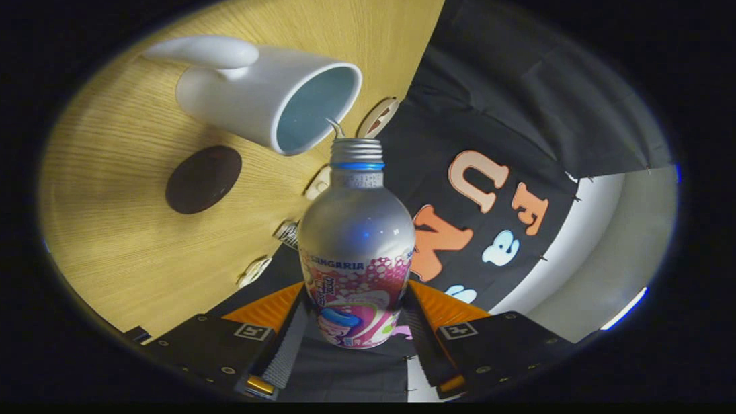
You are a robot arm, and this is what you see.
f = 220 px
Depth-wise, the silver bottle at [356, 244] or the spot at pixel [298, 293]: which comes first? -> The silver bottle at [356, 244]
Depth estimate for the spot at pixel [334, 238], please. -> 3.9 in
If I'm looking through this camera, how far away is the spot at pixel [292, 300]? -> 4.5 in
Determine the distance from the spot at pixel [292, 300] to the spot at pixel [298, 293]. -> 0.4 in
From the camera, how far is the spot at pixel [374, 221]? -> 4.0 in
